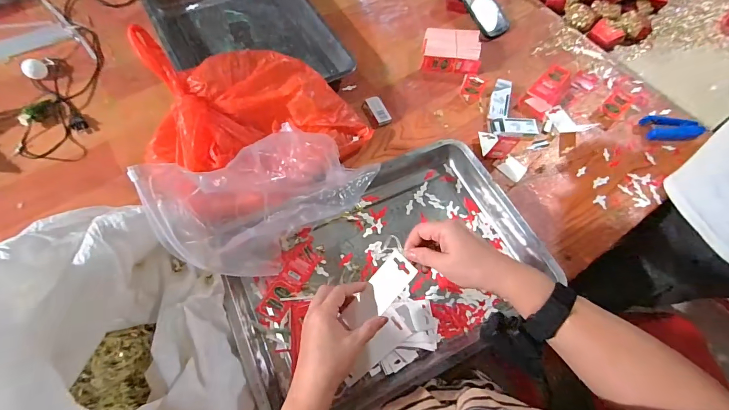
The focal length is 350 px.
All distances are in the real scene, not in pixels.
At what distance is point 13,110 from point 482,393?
0.94m

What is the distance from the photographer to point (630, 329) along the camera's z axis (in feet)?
1.08

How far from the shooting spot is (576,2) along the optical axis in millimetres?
914

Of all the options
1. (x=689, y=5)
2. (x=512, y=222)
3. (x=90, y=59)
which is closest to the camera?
(x=512, y=222)

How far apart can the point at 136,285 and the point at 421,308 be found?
1.358 feet

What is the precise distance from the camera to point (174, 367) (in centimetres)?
43.8

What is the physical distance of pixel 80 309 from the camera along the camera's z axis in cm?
40.0

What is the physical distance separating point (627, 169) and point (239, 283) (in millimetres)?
767

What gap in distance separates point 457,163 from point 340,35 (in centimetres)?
43.6

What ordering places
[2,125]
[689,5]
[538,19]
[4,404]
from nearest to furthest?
1. [4,404]
2. [2,125]
3. [538,19]
4. [689,5]

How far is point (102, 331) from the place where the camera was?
1.396 feet

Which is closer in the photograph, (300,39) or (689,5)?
(300,39)

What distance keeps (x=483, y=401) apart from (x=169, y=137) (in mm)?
576

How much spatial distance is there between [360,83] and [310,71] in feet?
0.51

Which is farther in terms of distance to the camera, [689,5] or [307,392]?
[689,5]

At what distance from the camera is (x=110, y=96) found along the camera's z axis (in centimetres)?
71.6

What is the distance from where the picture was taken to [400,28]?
0.87 meters

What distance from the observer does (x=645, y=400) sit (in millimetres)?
310

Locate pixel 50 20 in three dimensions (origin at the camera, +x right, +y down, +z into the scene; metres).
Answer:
(-0.713, -0.419, 0.805)

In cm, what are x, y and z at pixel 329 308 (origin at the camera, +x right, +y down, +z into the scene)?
(-4.0, 11.7, 40.0)

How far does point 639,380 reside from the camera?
0.32 meters

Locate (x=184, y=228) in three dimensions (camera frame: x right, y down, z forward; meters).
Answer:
(-0.220, 0.029, 0.433)
